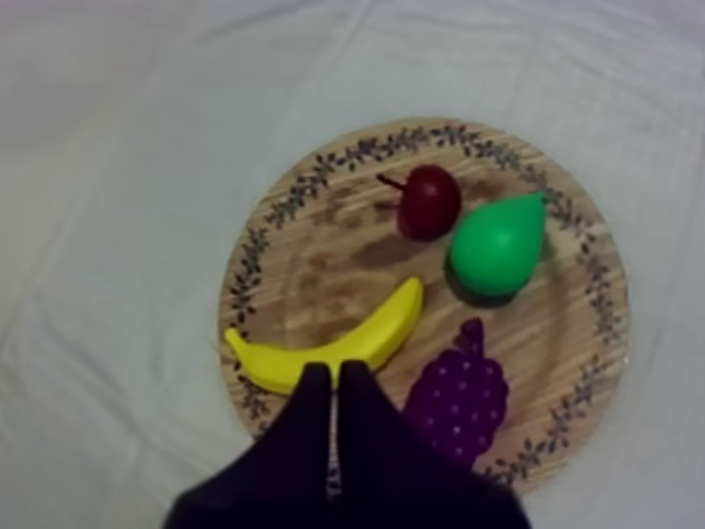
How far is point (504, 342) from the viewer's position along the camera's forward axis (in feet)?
1.332

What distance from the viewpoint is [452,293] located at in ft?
1.397

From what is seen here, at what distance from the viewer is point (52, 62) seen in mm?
453

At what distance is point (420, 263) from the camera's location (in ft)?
1.439

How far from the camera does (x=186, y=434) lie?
440mm

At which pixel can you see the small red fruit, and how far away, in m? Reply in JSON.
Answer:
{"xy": [427, 201], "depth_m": 0.408}

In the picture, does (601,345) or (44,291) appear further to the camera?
(44,291)

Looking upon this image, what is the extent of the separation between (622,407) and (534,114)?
0.858ft

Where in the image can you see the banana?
[332, 349]

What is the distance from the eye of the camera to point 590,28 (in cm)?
47.0

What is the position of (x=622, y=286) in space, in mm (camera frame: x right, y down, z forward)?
(210, 16, 385)

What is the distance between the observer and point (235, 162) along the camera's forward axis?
508mm

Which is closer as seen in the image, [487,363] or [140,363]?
[487,363]

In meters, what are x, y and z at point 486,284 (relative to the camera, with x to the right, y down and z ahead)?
(0.094, 0.014, 0.378)

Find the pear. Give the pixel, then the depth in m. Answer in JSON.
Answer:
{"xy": [498, 245], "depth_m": 0.368}

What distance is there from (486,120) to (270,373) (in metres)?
0.285

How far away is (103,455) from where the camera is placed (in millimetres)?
450

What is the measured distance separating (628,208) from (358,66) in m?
0.286

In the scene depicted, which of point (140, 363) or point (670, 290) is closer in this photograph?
point (670, 290)

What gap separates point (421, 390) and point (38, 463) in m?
0.395
